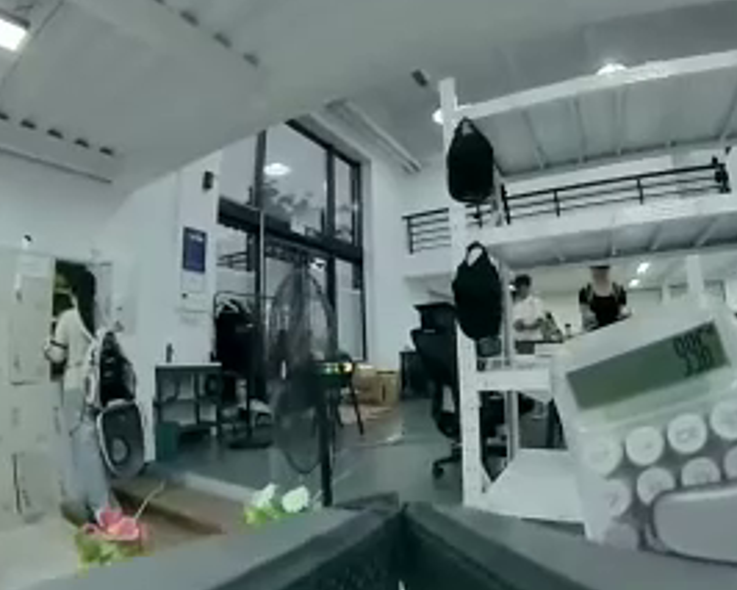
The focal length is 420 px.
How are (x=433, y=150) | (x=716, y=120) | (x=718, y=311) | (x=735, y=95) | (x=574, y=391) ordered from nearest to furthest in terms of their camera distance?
(x=718, y=311) → (x=574, y=391) → (x=735, y=95) → (x=716, y=120) → (x=433, y=150)

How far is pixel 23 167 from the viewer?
9.117 ft

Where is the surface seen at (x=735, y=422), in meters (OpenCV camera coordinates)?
(0.154, 0.054, 0.134)

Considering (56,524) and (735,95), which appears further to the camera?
(56,524)

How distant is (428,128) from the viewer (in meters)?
7.383

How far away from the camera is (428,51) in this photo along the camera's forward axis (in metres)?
1.992

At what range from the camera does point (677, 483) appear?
14.4 centimetres

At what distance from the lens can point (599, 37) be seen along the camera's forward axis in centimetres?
388.1

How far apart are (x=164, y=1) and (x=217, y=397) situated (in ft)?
11.021

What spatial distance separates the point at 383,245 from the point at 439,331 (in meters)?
5.428

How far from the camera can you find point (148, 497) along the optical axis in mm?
2443

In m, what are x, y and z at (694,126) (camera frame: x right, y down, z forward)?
(1.190, -0.639, 1.228)

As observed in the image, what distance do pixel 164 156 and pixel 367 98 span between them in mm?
4213

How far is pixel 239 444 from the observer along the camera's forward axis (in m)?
3.648

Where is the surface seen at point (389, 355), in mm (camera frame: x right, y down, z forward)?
(369, 1100, 7429)

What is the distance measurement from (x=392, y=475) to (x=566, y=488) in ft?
5.522

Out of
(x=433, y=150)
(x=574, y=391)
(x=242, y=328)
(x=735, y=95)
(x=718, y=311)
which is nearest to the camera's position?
(x=718, y=311)

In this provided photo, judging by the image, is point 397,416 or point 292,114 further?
point 397,416

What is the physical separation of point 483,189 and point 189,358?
11.784ft

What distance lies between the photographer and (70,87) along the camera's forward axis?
237.2 centimetres

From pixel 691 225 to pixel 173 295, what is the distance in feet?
13.260

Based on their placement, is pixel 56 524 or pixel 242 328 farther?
pixel 242 328

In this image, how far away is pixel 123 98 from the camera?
2603mm
